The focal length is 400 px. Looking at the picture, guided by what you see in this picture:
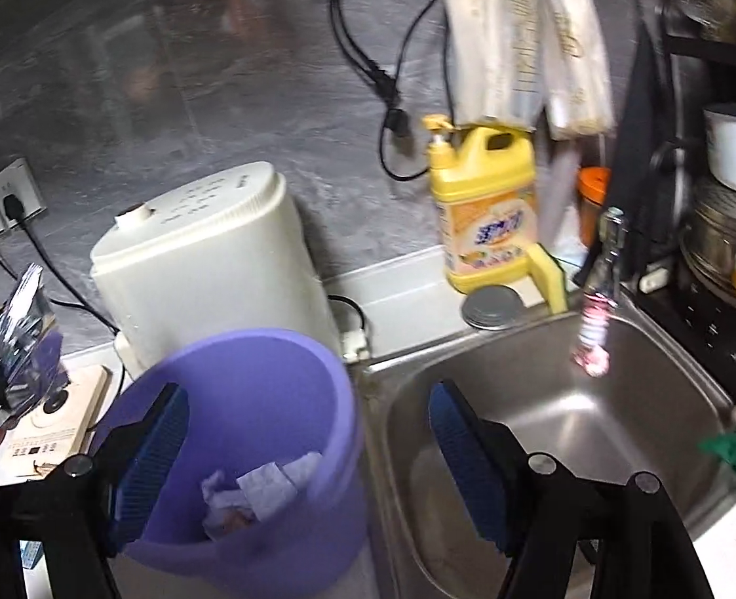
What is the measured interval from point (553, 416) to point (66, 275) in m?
0.76

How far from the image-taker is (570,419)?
1.697 ft

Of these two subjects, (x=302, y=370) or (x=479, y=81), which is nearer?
(x=302, y=370)

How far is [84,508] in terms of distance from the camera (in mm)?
57

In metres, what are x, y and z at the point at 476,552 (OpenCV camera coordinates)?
(0.132, 0.283, 0.380)

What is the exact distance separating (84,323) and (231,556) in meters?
0.56

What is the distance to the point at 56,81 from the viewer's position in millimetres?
352

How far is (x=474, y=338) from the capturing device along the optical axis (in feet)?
1.60

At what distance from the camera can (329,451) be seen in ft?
0.66

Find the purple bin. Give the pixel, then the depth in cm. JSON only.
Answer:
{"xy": [255, 367], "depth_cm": 31.4}

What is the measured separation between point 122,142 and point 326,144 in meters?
0.27

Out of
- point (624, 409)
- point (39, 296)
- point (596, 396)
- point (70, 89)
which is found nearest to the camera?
point (39, 296)

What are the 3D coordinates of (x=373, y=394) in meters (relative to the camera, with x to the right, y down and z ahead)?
(0.008, 0.107, 0.447)

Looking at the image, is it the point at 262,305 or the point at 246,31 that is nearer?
the point at 262,305

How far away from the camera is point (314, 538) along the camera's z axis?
0.699 feet

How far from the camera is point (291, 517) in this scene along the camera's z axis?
6.75 inches

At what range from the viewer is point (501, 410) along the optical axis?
1.740 feet

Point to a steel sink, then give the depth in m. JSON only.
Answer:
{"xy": [556, 419], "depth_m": 0.526}

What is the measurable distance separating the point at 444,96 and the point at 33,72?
56.5 centimetres

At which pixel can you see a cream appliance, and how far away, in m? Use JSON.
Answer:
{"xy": [202, 248], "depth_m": 0.289}
